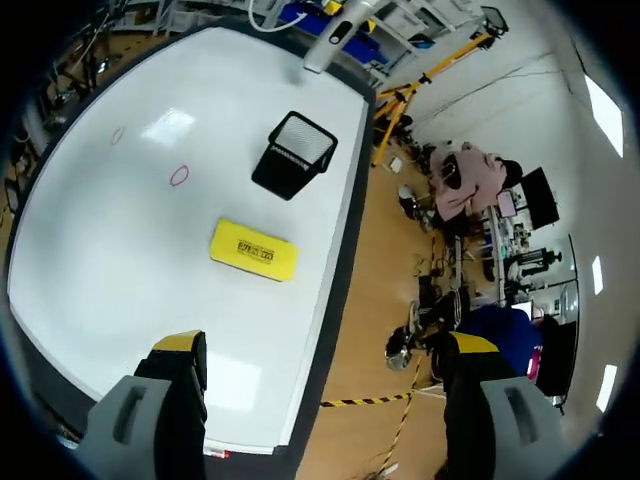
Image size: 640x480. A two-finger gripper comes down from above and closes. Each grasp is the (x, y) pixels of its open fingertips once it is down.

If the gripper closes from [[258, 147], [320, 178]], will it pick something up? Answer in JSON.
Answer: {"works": true}

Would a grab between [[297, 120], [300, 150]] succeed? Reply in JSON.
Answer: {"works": true}

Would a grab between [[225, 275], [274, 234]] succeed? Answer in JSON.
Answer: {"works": true}

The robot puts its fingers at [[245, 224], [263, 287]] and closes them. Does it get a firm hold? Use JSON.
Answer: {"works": true}

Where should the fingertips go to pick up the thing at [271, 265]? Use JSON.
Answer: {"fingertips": [[244, 280], [259, 229]]}

